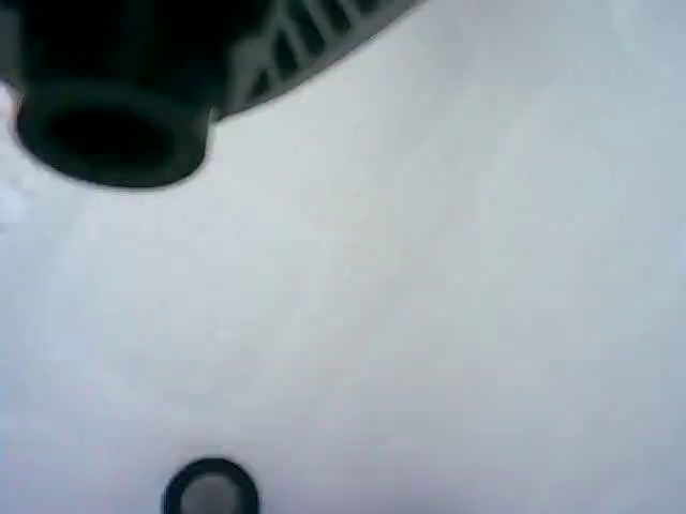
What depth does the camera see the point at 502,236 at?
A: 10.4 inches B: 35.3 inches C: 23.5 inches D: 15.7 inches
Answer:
A
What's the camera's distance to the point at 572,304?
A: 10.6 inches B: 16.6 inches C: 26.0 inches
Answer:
A
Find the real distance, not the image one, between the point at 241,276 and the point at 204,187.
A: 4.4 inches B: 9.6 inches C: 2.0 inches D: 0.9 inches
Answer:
C
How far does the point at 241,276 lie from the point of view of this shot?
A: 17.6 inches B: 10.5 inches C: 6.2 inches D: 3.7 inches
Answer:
B
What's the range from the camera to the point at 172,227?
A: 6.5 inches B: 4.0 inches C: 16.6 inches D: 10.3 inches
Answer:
D
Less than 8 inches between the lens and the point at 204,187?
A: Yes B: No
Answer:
B
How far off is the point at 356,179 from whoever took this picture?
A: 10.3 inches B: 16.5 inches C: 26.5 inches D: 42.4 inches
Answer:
A
